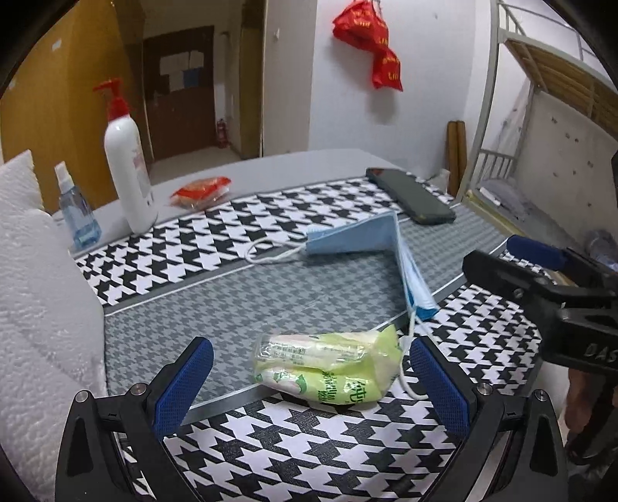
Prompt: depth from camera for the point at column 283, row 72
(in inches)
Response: Around 44.8 in

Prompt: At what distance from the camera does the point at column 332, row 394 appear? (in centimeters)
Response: Around 11.0 cm

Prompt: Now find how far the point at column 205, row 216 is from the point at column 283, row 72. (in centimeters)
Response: Around 148.0 cm

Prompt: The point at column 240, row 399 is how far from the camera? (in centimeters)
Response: Around 12.5 cm

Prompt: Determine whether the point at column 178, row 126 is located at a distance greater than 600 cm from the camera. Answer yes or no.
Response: No

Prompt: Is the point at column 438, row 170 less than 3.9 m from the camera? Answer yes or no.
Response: Yes

